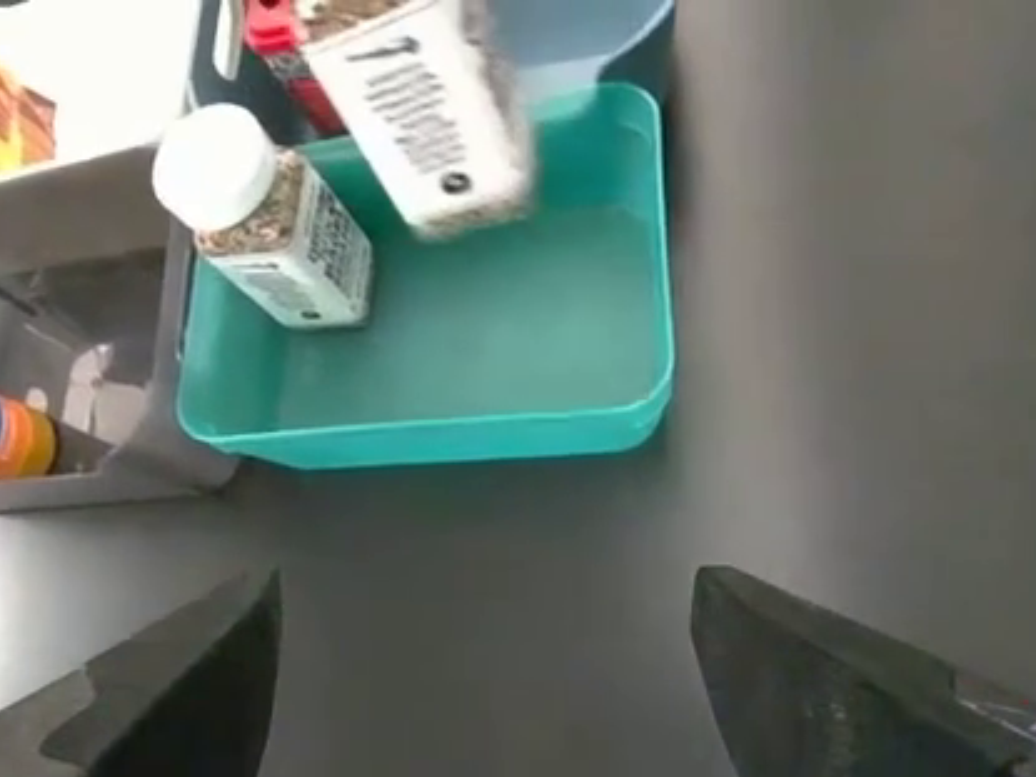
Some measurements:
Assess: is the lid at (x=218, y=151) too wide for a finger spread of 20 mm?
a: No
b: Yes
b
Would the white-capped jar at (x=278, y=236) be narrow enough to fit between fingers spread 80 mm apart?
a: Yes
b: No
a
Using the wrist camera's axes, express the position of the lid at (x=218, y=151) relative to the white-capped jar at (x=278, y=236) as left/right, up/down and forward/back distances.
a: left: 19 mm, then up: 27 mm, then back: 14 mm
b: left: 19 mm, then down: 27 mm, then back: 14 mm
a
